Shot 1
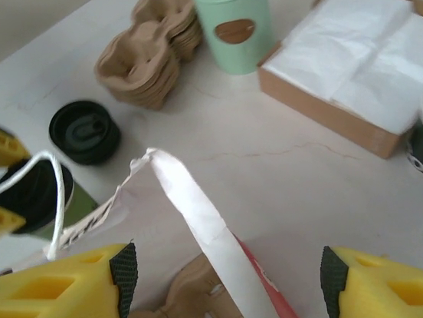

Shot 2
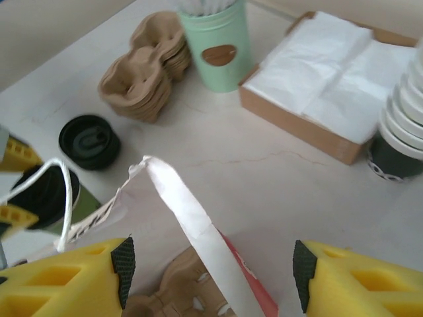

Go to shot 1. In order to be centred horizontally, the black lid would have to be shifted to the right.
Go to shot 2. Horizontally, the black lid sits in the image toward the left.
